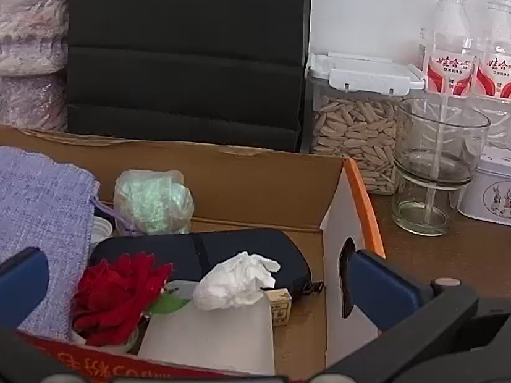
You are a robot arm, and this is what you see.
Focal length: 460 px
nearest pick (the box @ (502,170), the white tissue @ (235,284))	white tissue
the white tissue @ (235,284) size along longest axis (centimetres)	4.7
